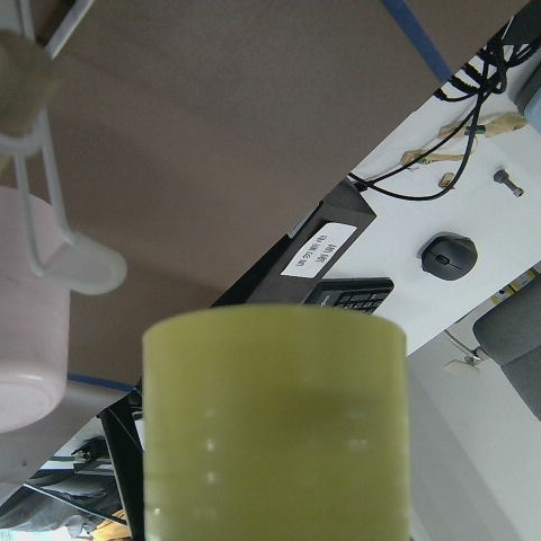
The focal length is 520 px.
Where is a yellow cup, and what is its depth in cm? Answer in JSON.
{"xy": [275, 405], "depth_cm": 11.0}
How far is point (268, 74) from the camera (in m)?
0.321
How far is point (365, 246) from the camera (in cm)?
69.7
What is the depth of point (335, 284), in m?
0.730
